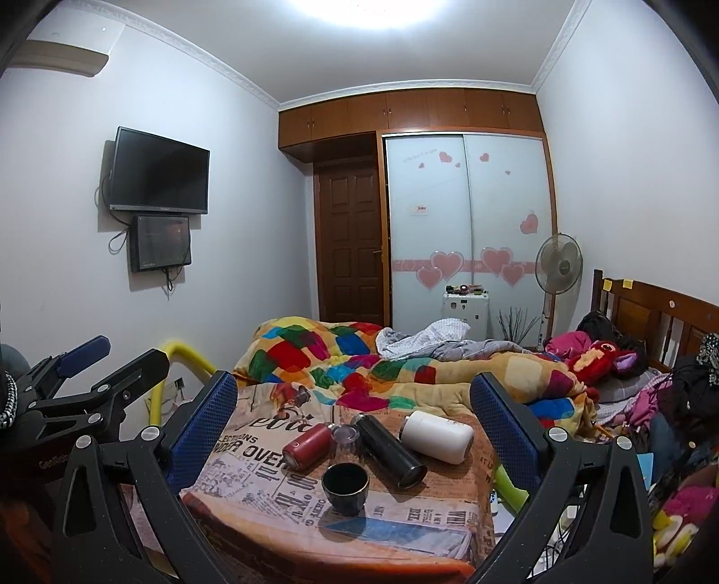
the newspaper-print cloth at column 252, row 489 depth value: 41 cm
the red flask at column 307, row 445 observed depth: 48 cm
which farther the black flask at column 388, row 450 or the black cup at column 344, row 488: the black flask
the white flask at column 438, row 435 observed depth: 46 cm
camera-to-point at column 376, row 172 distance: 287 cm
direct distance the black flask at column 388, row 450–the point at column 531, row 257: 222 cm
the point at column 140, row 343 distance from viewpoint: 116 cm
